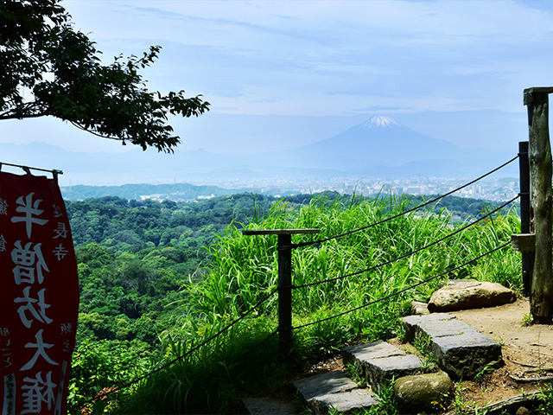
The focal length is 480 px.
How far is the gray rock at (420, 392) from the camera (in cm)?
308.6
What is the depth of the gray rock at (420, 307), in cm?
443.2
